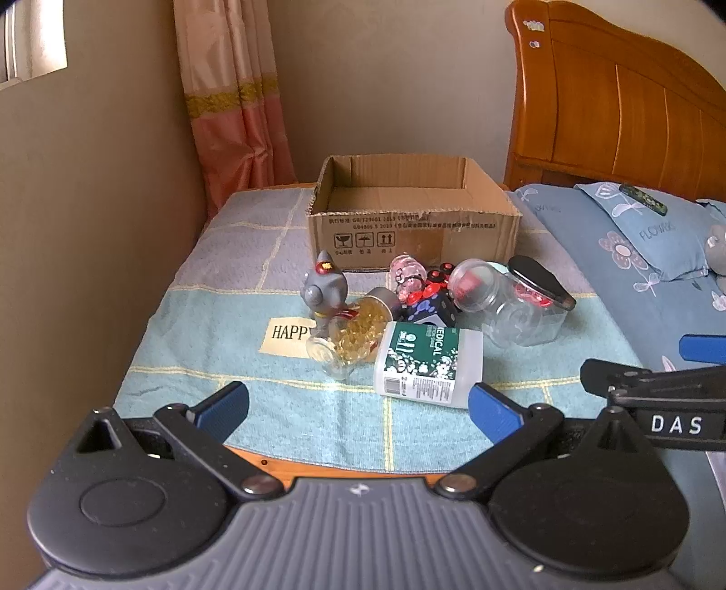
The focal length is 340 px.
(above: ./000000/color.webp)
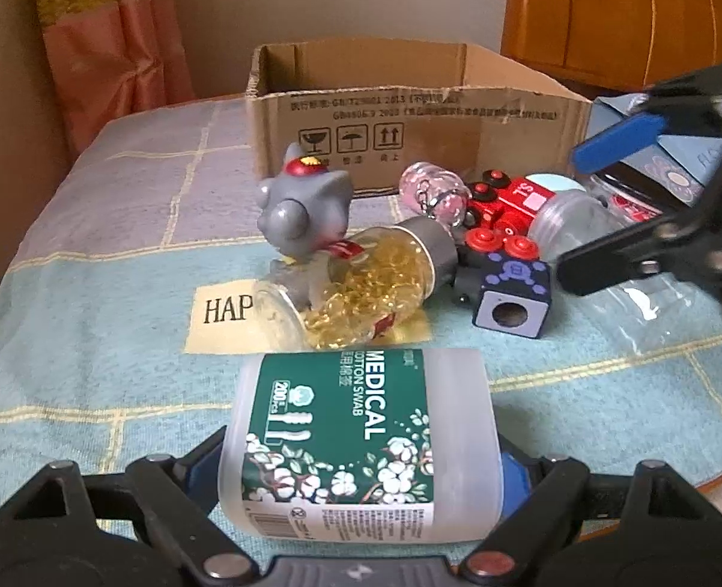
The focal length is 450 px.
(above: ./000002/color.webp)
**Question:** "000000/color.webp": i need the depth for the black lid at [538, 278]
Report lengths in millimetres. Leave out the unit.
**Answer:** 309

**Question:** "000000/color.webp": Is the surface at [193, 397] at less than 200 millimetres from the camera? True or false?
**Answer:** false

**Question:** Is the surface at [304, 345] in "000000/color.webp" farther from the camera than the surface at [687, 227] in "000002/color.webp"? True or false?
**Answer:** true

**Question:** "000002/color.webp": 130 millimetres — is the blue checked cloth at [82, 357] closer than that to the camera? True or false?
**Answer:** false

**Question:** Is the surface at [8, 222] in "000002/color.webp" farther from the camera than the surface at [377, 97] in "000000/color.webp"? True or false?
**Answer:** false

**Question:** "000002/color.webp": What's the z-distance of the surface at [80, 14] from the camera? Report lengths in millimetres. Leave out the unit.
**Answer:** 479

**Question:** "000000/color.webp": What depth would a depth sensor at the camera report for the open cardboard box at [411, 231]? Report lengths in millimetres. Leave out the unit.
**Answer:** 371

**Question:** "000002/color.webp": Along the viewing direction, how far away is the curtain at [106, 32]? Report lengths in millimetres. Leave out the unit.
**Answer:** 522

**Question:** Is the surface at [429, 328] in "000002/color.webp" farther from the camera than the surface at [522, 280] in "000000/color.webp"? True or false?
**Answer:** false

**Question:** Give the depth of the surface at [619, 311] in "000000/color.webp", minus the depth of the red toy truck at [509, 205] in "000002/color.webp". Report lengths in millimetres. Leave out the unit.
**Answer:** 229

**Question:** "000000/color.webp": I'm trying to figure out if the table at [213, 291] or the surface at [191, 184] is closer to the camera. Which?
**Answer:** table at [213, 291]

